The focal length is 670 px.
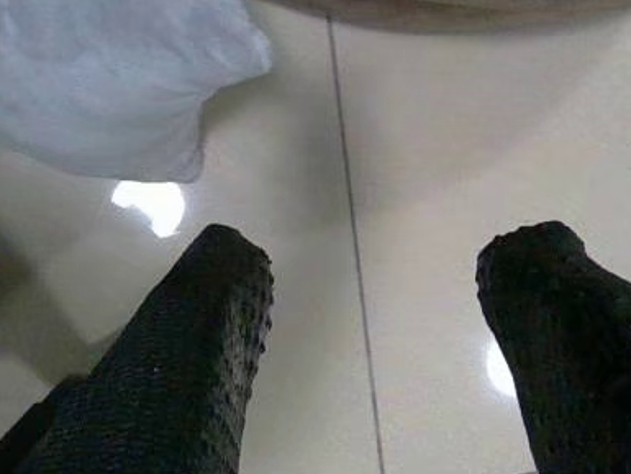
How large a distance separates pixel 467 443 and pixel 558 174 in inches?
12.56

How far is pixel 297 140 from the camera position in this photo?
67.0 centimetres

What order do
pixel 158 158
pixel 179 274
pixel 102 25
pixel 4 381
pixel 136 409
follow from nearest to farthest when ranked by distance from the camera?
pixel 136 409 → pixel 179 274 → pixel 102 25 → pixel 158 158 → pixel 4 381

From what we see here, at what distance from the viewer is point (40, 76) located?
0.309 meters

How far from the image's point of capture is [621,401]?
0.213 ft

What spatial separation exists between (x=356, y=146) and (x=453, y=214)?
0.130 metres

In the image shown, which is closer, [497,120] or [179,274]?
[179,274]

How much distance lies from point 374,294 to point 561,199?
0.241 meters

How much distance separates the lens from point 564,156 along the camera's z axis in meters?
0.733

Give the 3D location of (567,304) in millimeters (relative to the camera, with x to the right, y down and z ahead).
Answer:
(30, 8, 78)

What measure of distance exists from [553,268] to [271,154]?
0.593 metres

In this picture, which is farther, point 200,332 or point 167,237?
point 167,237

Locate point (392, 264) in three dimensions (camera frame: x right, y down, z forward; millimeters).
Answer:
(82, 30, 702)

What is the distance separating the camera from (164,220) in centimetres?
65.6

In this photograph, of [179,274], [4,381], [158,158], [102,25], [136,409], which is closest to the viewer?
[136,409]

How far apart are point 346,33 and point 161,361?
2.099 ft

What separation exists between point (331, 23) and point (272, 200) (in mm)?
191

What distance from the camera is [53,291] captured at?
0.646m

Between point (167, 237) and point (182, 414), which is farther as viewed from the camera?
point (167, 237)

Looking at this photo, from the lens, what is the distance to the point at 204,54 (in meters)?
0.285

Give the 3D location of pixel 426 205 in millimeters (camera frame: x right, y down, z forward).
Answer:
(120, -33, 703)

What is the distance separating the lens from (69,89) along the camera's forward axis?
313 mm

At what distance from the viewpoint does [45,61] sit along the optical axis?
0.301 metres
